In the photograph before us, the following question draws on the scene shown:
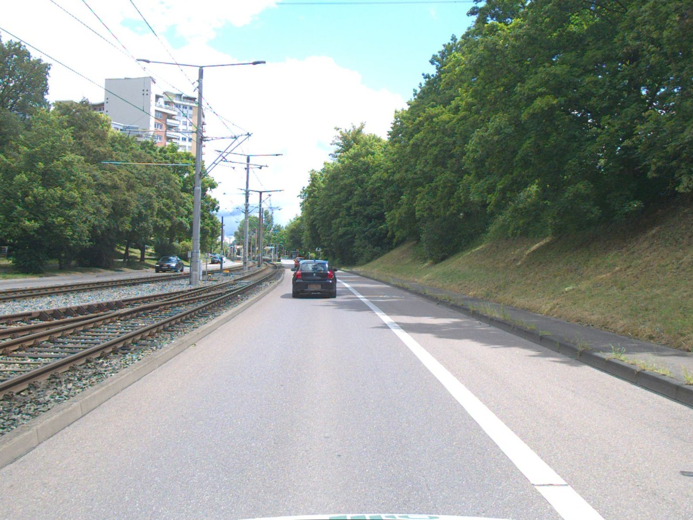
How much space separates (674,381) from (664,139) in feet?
39.4

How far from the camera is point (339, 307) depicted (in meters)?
21.6

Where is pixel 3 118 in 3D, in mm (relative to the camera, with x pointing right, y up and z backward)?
(-23806, 9334, -48504)

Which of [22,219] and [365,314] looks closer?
[365,314]

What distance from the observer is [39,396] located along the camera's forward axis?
7.65 m

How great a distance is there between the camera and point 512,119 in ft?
82.9

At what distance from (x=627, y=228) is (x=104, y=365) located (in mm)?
19217

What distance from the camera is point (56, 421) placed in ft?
19.6

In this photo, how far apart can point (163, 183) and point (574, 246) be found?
48585 mm

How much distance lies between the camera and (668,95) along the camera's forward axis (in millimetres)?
21330

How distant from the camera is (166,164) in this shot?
251 ft

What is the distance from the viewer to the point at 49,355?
11140 mm

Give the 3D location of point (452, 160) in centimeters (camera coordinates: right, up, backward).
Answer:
(677, 609, -4471)

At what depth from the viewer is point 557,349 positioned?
12029 mm

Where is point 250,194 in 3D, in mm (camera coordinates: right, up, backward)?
(-9224, 6042, -67457)

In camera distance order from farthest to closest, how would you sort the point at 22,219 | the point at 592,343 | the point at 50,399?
the point at 22,219
the point at 592,343
the point at 50,399

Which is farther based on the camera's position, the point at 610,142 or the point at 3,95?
the point at 3,95

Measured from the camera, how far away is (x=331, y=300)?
2514 centimetres

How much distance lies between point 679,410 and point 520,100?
20484mm

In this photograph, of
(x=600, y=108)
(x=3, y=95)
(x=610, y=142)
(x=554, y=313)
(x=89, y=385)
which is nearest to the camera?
(x=89, y=385)

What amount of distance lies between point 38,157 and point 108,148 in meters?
12.0

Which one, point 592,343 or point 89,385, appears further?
point 592,343

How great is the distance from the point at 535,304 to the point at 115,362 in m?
12.6
